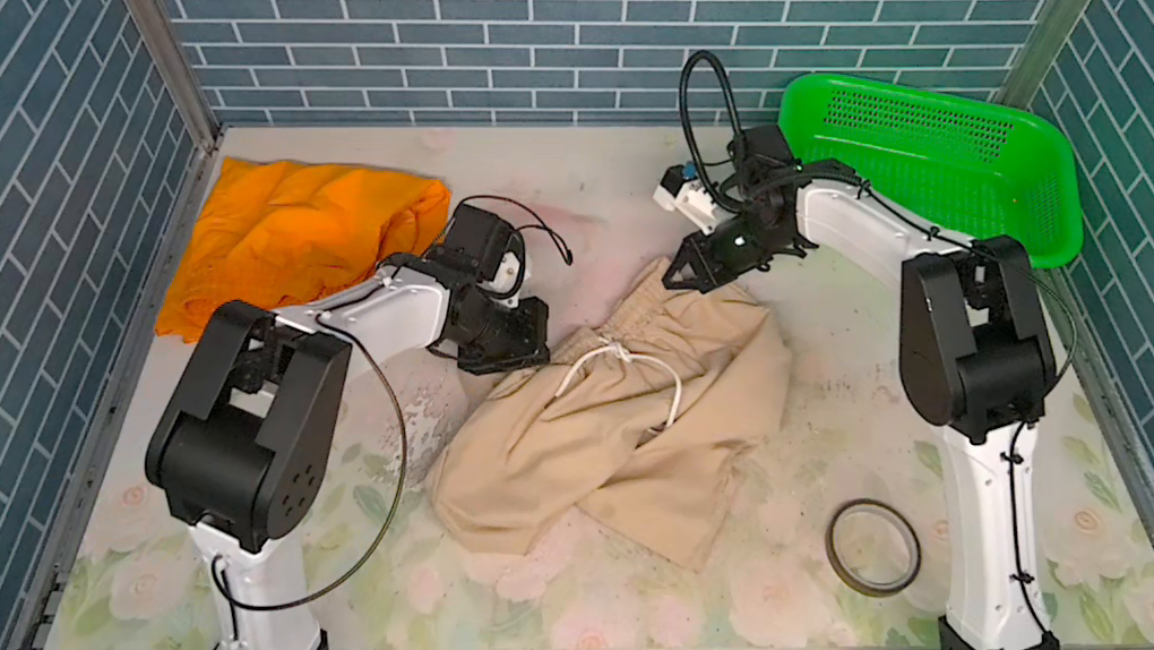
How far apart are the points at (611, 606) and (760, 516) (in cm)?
18.1
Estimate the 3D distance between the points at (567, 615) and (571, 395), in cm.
21.3
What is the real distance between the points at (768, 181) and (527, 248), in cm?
28.7
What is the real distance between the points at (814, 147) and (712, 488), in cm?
55.4
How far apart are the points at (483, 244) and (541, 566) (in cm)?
33.5
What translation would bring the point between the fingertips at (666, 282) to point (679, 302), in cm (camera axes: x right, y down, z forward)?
1.3, 2.3, -1.8
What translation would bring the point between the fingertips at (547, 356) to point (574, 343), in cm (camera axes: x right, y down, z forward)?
3.2, -1.5, -0.1
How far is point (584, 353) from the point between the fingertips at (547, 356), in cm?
5.2
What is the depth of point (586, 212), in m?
1.154
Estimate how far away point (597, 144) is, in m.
1.241
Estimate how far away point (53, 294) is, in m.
0.914
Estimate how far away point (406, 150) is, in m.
1.236
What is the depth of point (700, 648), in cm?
80.0
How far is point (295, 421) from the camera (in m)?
0.505
